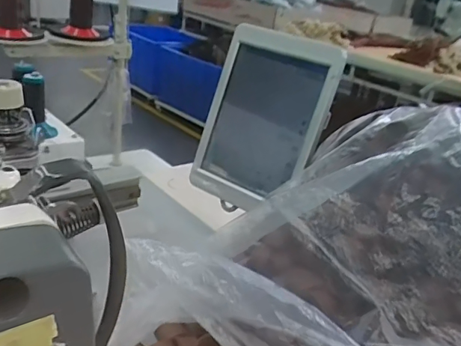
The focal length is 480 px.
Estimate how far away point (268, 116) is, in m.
0.56
